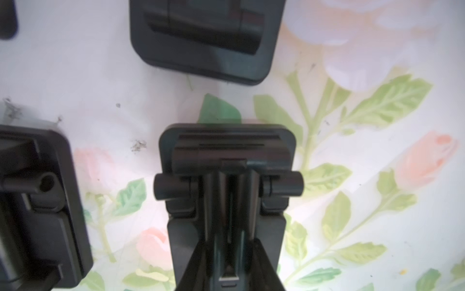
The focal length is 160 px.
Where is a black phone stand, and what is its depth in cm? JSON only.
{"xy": [226, 184], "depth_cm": 7.3}
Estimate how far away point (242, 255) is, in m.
0.080
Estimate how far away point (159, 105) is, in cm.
9.8
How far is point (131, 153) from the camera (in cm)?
10.7
